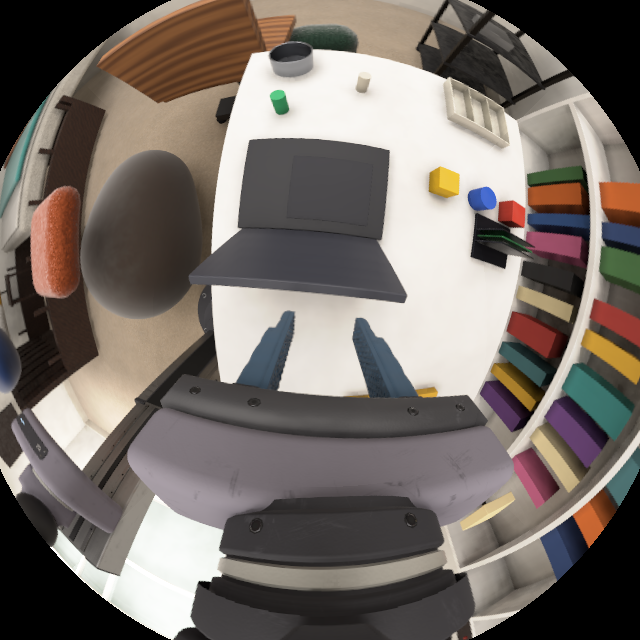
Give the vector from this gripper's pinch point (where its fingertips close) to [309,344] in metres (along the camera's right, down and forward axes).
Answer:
(-0.026, 0.044, 0.222)

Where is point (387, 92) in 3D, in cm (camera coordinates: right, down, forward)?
(14.0, -47.1, 24.0)

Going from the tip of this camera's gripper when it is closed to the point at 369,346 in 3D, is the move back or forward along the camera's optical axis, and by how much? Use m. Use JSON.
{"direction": "back", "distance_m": 0.062}

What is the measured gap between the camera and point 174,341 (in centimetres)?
124.0

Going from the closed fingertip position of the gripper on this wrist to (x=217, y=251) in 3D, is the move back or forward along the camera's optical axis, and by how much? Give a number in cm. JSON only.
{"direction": "forward", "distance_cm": 4.5}

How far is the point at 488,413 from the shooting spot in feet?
2.938

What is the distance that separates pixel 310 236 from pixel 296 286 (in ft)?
0.487

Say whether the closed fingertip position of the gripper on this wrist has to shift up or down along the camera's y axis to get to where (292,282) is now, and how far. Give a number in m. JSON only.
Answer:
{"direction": "up", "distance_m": 0.042}

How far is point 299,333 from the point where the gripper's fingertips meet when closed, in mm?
220

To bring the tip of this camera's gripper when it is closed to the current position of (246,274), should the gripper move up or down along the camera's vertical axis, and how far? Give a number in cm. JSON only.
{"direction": "up", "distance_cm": 5.3}

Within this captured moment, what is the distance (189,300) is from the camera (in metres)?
1.140

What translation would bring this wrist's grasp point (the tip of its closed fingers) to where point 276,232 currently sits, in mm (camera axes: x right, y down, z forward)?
(-76, -149, 116)

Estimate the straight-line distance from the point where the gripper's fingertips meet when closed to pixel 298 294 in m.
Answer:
0.200

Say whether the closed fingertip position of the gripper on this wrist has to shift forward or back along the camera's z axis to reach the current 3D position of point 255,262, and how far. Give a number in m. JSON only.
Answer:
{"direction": "forward", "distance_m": 0.023}

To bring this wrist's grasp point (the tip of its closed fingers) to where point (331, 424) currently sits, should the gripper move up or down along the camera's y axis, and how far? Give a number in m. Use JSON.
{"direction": "down", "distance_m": 0.028}

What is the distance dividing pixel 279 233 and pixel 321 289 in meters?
0.170

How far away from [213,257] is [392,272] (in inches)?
8.83

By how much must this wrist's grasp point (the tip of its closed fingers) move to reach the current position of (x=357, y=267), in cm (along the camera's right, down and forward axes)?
(4.0, -6.8, 3.5)

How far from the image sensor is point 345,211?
0.328 meters

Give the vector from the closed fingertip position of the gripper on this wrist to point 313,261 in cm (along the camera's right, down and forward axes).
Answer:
(-1.2, -7.5, 3.6)
